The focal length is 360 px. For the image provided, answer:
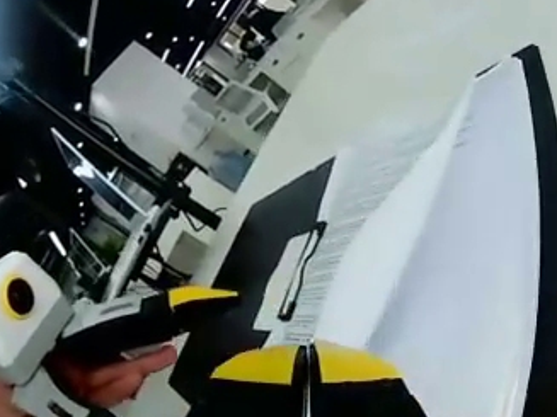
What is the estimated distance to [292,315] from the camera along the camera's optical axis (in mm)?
282

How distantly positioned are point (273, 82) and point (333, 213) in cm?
315.2

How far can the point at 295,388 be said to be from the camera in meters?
0.080

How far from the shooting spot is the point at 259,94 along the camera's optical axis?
3233mm

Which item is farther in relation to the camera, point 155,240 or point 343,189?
point 155,240

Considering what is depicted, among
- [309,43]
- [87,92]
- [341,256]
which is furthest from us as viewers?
[87,92]

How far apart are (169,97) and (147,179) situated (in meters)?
4.172

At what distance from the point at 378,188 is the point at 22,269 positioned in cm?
26.5

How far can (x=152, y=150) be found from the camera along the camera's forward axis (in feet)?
15.138

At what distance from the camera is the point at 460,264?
0.168 metres

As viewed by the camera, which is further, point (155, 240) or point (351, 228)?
point (155, 240)

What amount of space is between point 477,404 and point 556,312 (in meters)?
0.050

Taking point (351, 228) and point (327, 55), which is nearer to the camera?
point (351, 228)

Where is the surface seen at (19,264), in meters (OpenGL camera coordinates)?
(-0.161, -0.037, -0.180)

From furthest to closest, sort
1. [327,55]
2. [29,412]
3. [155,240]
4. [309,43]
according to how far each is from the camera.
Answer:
1. [309,43]
2. [327,55]
3. [155,240]
4. [29,412]

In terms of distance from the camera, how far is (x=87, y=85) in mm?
4407

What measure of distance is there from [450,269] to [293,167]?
0.386 metres

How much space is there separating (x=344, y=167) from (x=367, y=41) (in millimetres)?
404

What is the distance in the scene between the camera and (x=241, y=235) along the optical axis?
56.2 cm

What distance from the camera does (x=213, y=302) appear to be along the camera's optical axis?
23.0cm

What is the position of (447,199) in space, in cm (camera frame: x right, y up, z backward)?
(10.4, 0.4, -20.6)

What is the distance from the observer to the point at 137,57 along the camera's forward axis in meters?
4.594

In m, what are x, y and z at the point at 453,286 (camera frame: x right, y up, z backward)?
(0.088, -0.041, -0.164)
